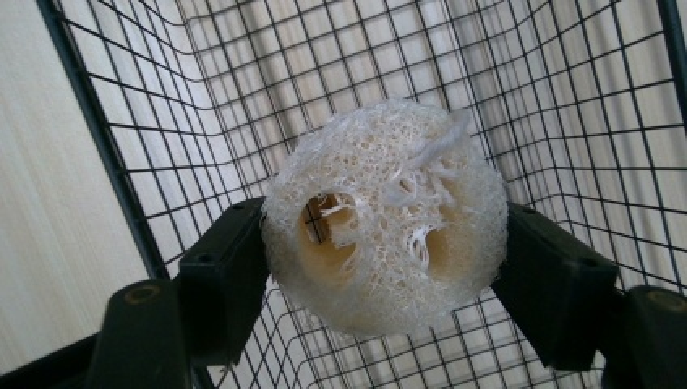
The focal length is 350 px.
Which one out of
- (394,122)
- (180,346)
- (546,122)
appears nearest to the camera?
(180,346)

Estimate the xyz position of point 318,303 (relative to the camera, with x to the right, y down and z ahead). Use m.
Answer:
(-0.006, 0.026, 0.085)

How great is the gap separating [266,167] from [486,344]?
0.142 m

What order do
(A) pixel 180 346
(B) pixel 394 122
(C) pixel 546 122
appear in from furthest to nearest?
(C) pixel 546 122 > (B) pixel 394 122 > (A) pixel 180 346

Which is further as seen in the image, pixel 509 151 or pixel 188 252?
pixel 509 151

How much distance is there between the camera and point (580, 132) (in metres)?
0.165

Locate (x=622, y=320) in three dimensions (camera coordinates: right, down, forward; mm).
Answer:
(49, 22, 62)

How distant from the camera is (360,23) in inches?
6.32

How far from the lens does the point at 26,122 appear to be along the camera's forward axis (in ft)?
0.550

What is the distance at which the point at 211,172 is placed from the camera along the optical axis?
6.68 inches

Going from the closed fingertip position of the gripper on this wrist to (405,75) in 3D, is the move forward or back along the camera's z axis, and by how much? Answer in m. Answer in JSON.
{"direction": "forward", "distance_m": 0.051}

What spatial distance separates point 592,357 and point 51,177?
0.221 metres

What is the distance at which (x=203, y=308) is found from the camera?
2.68 inches

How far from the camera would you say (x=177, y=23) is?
0.531 ft

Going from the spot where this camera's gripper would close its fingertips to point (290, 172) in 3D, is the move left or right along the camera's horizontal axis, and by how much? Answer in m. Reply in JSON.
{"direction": "left", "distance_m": 0.021}

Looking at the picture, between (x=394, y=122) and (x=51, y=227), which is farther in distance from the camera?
(x=51, y=227)

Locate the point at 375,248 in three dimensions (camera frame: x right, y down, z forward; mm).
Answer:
(7, 12, 80)

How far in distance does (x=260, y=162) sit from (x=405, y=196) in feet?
0.345

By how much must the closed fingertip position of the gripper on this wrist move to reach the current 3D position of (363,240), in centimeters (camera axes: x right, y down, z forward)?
(-0.4, 0.4, -3.2)

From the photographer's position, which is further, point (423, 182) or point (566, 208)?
point (566, 208)

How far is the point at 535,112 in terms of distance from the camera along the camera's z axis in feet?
0.536

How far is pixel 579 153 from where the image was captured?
6.55 inches

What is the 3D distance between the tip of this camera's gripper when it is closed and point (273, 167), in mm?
73

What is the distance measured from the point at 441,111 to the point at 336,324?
2.24 inches

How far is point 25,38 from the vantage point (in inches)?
6.42

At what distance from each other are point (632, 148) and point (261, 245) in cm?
17.9

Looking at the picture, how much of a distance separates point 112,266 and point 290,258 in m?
0.139
